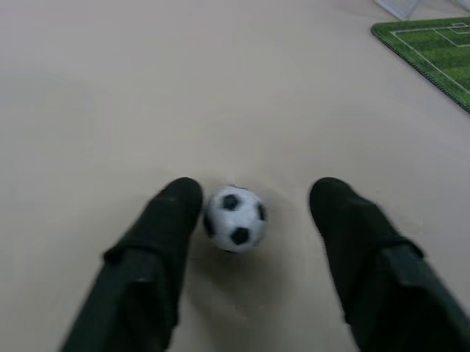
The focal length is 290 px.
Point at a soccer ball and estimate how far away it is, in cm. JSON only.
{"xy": [235, 218], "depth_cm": 9.1}
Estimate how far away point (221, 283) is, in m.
0.094
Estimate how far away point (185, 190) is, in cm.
9.8
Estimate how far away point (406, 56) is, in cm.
20.4
